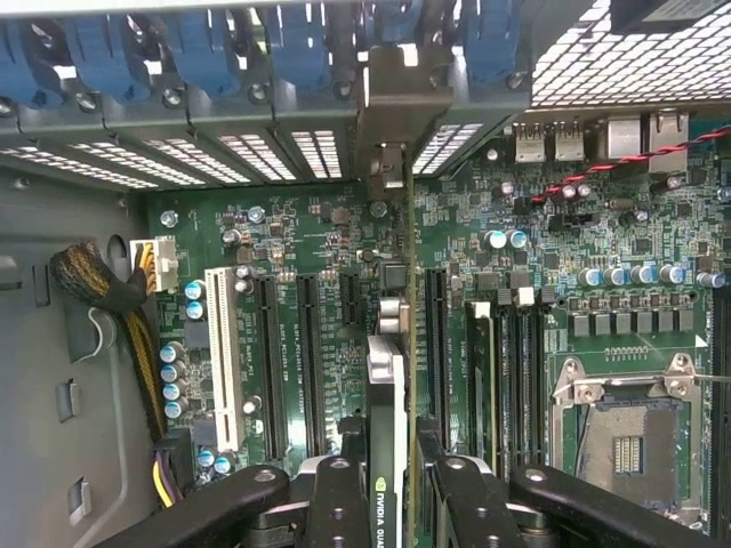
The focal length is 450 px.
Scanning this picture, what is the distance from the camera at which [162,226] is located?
0.215 meters

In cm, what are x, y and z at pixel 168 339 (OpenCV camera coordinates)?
(-9.5, 2.9, 21.7)

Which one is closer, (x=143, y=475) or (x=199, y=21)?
(x=199, y=21)

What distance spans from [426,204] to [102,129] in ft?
0.469

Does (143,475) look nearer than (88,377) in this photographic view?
No

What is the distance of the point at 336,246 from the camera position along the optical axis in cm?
21.7

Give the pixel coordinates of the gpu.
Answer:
(388,377)

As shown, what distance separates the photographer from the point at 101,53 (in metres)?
0.091

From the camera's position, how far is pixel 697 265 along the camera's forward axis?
0.221 metres

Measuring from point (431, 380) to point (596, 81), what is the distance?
0.143m

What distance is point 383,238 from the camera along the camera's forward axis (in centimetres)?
21.7

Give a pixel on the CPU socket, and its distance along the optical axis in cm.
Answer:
[621,422], 22.4 cm

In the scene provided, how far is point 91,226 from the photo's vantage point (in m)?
0.180

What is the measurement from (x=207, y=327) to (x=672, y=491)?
24.7cm

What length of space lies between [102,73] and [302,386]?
0.529 ft

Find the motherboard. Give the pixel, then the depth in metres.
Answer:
(319, 230), 0.216 metres

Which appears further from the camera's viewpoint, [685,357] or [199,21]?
[685,357]

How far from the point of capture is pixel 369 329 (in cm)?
21.9

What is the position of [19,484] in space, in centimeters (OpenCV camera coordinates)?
(-10.6, 6.3, 13.7)

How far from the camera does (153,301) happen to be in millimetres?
214
